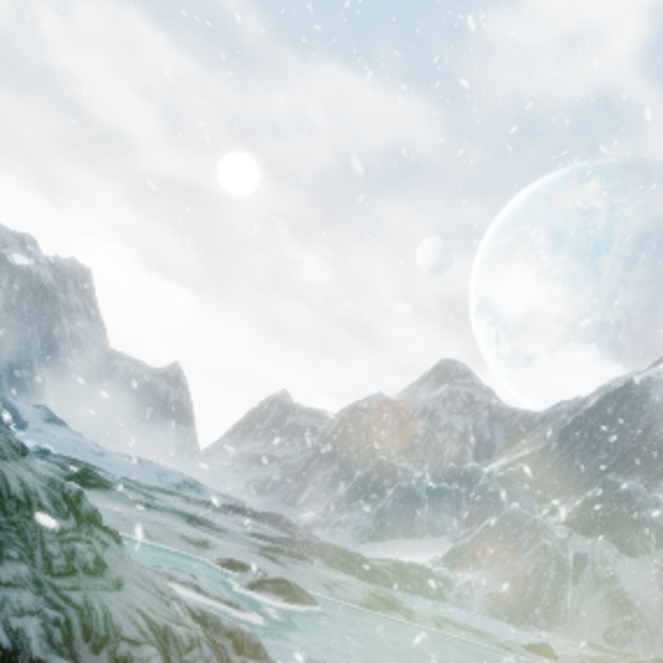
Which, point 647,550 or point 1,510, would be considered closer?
point 1,510

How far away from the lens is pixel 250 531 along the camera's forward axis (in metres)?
25.1

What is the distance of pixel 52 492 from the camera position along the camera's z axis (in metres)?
3.83

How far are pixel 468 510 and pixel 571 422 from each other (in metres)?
15.2

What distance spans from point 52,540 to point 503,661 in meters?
9.99

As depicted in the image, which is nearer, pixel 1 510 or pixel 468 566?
pixel 1 510

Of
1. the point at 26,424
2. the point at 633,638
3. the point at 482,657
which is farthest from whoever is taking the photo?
the point at 26,424

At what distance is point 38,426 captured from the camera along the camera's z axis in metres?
67.3

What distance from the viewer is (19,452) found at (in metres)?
4.49

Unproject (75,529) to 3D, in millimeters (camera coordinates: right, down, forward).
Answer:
(-1192, 967, 3602)

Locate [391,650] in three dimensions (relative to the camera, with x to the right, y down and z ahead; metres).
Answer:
(0.78, 4.15, 9.03)

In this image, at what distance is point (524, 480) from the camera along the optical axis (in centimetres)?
5621

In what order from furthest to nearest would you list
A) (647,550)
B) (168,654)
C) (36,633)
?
(647,550), (168,654), (36,633)

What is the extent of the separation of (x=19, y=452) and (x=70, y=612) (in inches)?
68.9

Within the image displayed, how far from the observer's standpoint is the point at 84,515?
4.45 metres

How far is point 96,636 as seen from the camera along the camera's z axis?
9.76 ft

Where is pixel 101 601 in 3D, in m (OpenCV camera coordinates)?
(-0.98, 1.18, 3.20)

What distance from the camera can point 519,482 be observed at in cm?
5584

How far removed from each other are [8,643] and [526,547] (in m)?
36.8

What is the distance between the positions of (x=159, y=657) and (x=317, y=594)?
8.42 metres

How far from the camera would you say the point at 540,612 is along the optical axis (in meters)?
32.8

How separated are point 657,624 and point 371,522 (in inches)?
751

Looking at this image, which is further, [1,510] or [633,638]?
[633,638]
